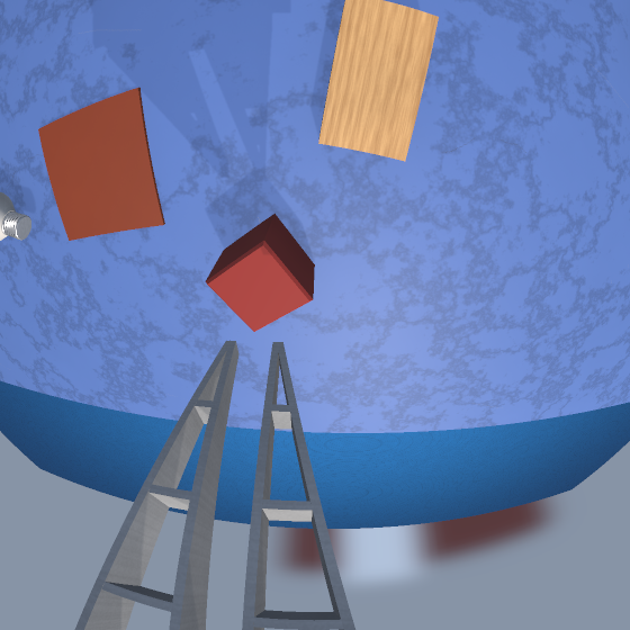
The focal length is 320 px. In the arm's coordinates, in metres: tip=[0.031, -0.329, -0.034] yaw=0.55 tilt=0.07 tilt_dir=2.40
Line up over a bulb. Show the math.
Bulb: at (12, 221)
Where the gripper would land: (268, 294)
Error right in the image: about -0.172 m
Error up in the image: about 0.046 m
Image right, in the arm's axes = (cos(yaw), sin(yaw)) = (cos(0.55), sin(0.55)) = (0.853, 0.523)
Image up, in the arm's axes = (-sin(yaw), cos(yaw)) = (-0.523, 0.853)
Move = error right * image right + error up * image up = -0.172 * (0.853, 0.523) + 0.046 * (-0.523, 0.853) = (-0.171, -0.051) m
Goal = tip + move = (0.031, -0.329) + (-0.171, -0.051) = (-0.140, -0.380) m
Length of the move = sqrt((-0.171)^2 + (-0.051)^2) = 0.178 m
Lined up already (within 0.02 m)? 0.178 >= 0.02, so no
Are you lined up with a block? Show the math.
Block: at (263, 275)
Where the gripper would land: (268, 294)
Error right in the image: about -0.002 m
Error up in the image: about 0.010 m
Image right, in the arm's axes = (cos(yaw), sin(yaw)) = (cos(0.55), sin(0.55)) = (0.853, 0.523)
Image up, in the arm's axes = (-sin(yaw), cos(yaw)) = (-0.523, 0.853)
Move = error right * image right + error up * image up = -0.002 * (0.853, 0.523) + 0.010 * (-0.523, 0.853) = (-0.007, 0.007) m
Goal = tip + move = (0.031, -0.329) + (-0.007, 0.007) = (0.024, -0.322) m
Length of the move = sqrt((-0.007)^2 + 0.007^2) = 0.010 m
Lined up (within 0.02 m)? 0.010 < 0.02, so yes
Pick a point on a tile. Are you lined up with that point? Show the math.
Tile: at (102, 168)
Where the gripper would land: (268, 294)
Error right in the image: about -0.100 m
Error up in the image: about 0.061 m
Image right, in the arm's axes = (cos(yaw), sin(yaw)) = (cos(0.55), sin(0.55)) = (0.853, 0.523)
Image up, in the arm's axes = (-sin(yaw), cos(yaw)) = (-0.523, 0.853)
Move = error right * image right + error up * image up = -0.100 * (0.853, 0.523) + 0.061 * (-0.523, 0.853) = (-0.117, 0.000) m
Goal = tip + move = (0.031, -0.329) + (-0.117, 0.000) = (-0.086, -0.329) m
Length of the move = sqrt((-0.117)^2 + 0.000^2) = 0.117 m
Lined up (within 0.02 m)? 0.117 >= 0.02, so no
